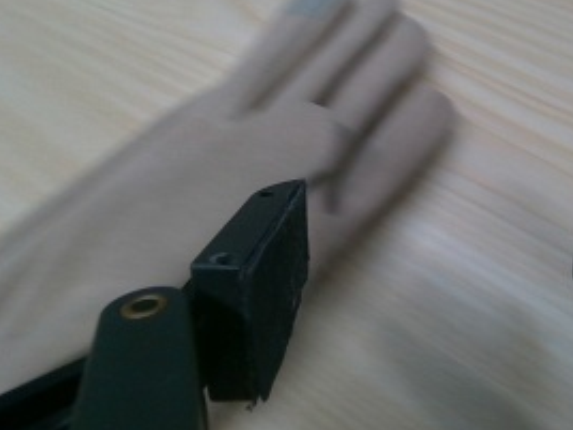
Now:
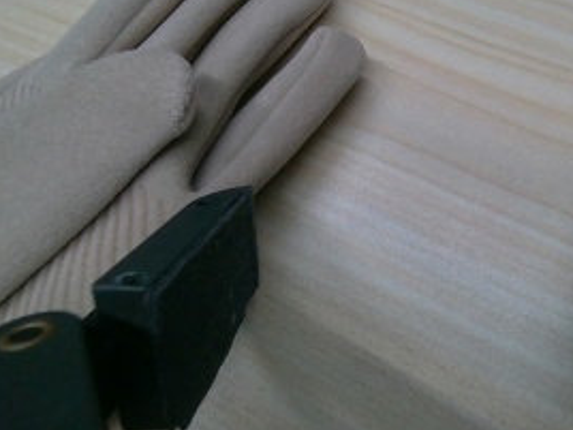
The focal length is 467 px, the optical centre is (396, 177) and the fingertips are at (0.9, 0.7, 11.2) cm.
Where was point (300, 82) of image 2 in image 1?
[404, 130]
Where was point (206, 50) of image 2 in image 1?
[330, 99]
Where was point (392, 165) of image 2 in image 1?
[471, 202]
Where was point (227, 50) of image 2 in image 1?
[349, 101]
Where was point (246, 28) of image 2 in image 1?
[363, 84]
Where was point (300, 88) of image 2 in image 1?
[404, 136]
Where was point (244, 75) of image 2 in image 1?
[362, 123]
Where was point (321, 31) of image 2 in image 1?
[418, 88]
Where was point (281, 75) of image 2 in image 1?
[389, 125]
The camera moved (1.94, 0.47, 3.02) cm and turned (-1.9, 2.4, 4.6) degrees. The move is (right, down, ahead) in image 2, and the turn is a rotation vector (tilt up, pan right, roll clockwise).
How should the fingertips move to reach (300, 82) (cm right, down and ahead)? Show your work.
In image 1: (404, 130)
Lens distortion: small
Corrected for the turn = (404, 130) rotated by (1.9, -2.4, -4.6) degrees = (380, 115)
Disparity in x = 380 - 300 = 80 px
Pixels from centre = 380 - 396 = -16 px
Depth = (focal length * move right - pixels from centre * move ahead) / disparity = (467 * 1.94 - (-16) * 3.02) / 80 = (905.98 - (-48.32)) / 80 = 954.3 / 80 = 11.9 cm
Right of the camera = (x - centre x) * depth / focal length = (300 - 396) * 11.9 / 467 = -2.4 cm
Down from the camera = (y - centre y) * depth / focal length = (82 - 177) * 11.9 / 467 = -2.4 cm
From the fingertips = (right, down, depth) - fingertips = (-2.4, -2.4, 11.9) - (0.9, 0.7, 11.2) = (-3.3, -3.1, 0.7) cm
Would closing now pinch that exact spot? no
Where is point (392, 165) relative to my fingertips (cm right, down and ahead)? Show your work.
In image 1: (471, 202)
Lens distortion: small
Corrected for the turn = (471, 202) rotated by (1.9, -2.4, -4.6) degrees = (452, 181)
Disparity in x = 452 - 392 = 60 px
Pixels from centre = 452 - 396 = 56 px
Depth = (focal length * move right - pixels from centre * move ahead) / disparity = (467 * 1.94 - 56 * 3.02) / 60 = (905.98 - 169.12) / 60 = 736.86 / 60 = 12.3 cm
Right of the camera = (x - centre x) * depth / focal length = (392 - 396) * 12.3 / 467 = -0.1 cm
Down from the camera = (y - centre y) * depth / focal length = (165 - 177) * 12.3 / 467 = -0.3 cm
From the fingertips = (right, down, depth) - fingertips = (-0.1, -0.3, 12.3) - (0.9, 0.7, 11.2) = (-1.0, -1.0, 1.1) cm
Would closing now pinch that exact spot? maybe
